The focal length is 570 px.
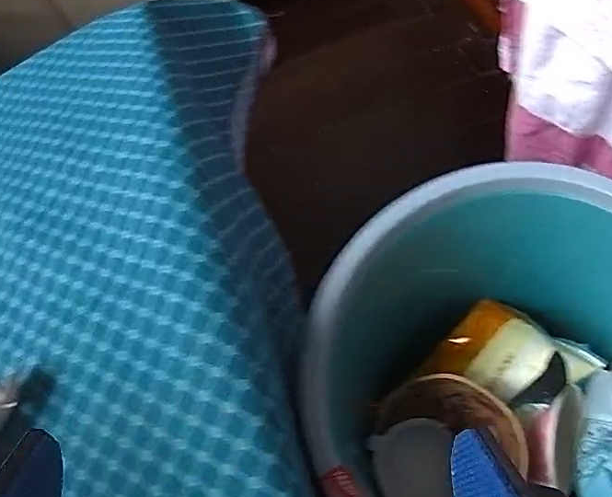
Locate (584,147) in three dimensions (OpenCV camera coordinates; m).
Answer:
(0.243, -0.090, 0.445)

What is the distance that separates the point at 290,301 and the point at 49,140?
188 millimetres

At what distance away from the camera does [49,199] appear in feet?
1.021

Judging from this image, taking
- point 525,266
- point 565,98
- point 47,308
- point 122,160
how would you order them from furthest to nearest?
1. point 565,98
2. point 525,266
3. point 122,160
4. point 47,308

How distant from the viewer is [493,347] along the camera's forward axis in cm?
34.4

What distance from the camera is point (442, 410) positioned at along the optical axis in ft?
1.102

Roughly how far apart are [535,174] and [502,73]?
2.300ft

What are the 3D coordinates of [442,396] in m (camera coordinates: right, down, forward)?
(0.084, 0.089, 0.332)

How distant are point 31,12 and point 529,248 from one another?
0.989 m

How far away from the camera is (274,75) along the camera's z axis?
107.5 cm

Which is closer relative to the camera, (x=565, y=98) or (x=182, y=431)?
(x=182, y=431)

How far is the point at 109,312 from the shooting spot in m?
0.258

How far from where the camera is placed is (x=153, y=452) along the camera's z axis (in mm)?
219

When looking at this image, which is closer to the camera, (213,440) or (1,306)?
(213,440)

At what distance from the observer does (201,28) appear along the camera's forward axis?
426mm

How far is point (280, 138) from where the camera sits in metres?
1.006

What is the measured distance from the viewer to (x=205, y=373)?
0.229 m

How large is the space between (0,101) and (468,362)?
15.30 inches

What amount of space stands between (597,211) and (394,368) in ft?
0.554

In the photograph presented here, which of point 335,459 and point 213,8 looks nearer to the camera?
point 335,459

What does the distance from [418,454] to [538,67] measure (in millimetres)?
308

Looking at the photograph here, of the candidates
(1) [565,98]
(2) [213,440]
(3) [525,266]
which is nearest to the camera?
(2) [213,440]

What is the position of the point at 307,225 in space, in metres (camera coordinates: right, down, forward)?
(0.003, -0.037, 0.915)
